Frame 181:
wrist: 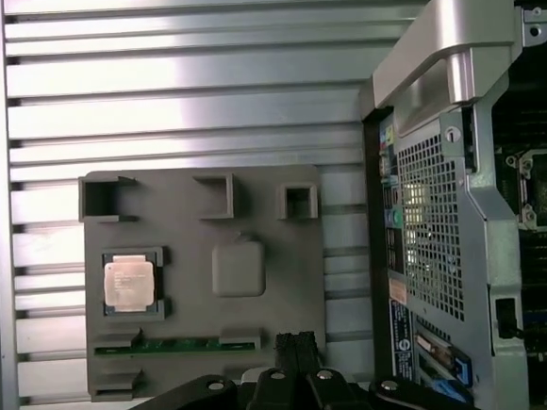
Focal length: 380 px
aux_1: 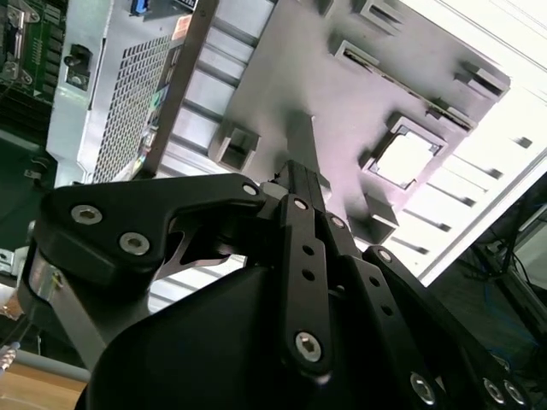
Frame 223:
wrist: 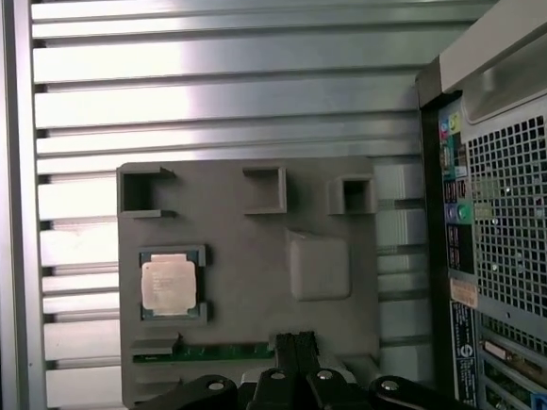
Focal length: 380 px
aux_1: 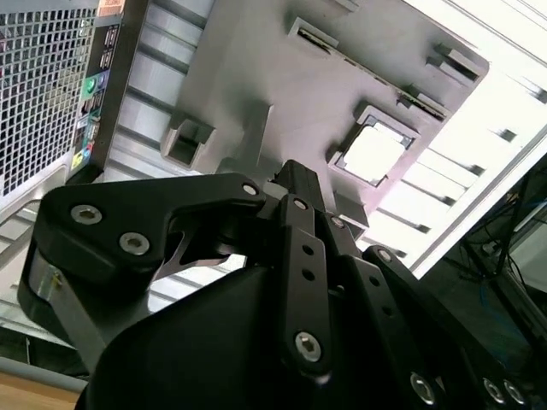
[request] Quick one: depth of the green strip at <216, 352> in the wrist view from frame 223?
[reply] 30.1 cm
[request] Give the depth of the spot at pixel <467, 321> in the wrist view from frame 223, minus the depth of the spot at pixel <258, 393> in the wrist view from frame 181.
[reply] 20.9 cm
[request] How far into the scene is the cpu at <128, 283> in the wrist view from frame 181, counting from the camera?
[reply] 32.5 cm
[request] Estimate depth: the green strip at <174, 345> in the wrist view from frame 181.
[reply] 32.8 cm
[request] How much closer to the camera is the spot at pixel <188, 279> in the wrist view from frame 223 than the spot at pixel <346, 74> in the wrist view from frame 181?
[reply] 5.7 cm
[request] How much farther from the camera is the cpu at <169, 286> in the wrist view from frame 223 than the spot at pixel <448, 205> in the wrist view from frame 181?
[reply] 7.7 cm
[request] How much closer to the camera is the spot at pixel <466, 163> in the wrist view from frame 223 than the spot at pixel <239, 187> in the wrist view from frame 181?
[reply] 7.3 cm
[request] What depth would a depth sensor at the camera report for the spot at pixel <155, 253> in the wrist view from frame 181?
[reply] 33.0 cm
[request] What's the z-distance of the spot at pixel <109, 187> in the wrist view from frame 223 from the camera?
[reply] 32.1 cm
